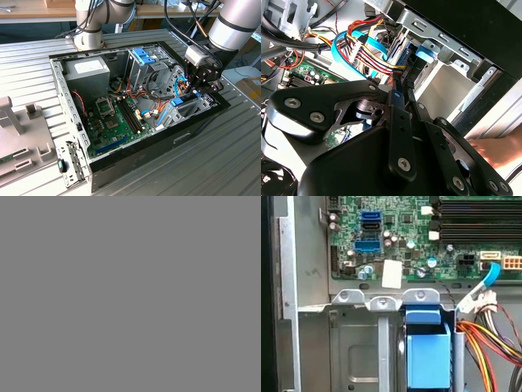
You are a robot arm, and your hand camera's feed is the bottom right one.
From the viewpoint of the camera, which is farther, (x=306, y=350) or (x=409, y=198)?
(x=409, y=198)

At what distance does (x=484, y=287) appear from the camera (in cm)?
25.0

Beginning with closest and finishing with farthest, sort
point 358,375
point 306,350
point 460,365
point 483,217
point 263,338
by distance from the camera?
point 263,338, point 460,365, point 306,350, point 483,217, point 358,375

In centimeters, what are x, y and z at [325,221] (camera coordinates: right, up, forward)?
(-5.6, 6.1, 30.0)

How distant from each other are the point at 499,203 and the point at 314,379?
214 millimetres

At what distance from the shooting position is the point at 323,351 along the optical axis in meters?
0.295

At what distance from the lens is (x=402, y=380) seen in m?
0.166

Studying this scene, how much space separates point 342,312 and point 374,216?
0.302ft

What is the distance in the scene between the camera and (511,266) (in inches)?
11.41

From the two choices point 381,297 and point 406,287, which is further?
point 406,287

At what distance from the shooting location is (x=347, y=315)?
320mm

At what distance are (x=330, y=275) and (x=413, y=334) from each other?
0.166 metres

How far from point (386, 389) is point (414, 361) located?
0.068 ft

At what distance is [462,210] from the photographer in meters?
0.294

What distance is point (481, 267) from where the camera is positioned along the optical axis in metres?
0.291

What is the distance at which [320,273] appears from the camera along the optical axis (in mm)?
288

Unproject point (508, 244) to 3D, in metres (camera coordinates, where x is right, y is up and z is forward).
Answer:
(0.103, 0.043, 0.293)

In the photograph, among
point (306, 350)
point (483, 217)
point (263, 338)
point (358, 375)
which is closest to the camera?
point (263, 338)

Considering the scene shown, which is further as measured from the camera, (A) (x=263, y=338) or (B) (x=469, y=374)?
(B) (x=469, y=374)

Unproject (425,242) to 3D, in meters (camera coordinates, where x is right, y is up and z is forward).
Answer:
(0.031, 0.044, 0.300)

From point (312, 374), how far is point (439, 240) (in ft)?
0.508

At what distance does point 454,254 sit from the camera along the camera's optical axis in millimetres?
299

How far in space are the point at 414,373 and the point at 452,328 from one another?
0.099ft
